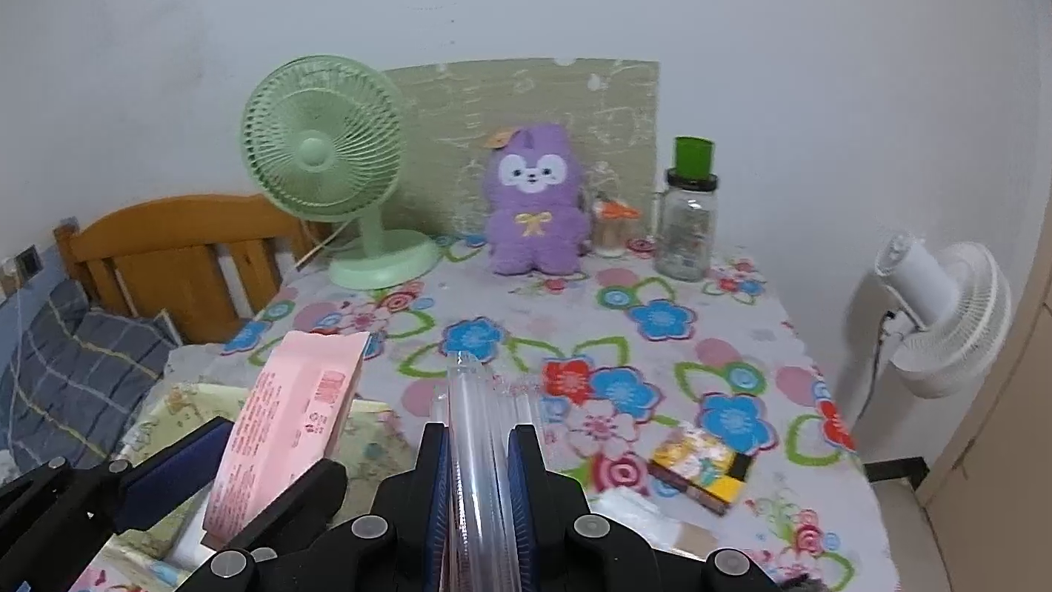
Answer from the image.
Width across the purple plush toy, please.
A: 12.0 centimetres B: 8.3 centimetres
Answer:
A
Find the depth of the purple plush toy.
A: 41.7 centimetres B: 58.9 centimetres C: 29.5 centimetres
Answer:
B
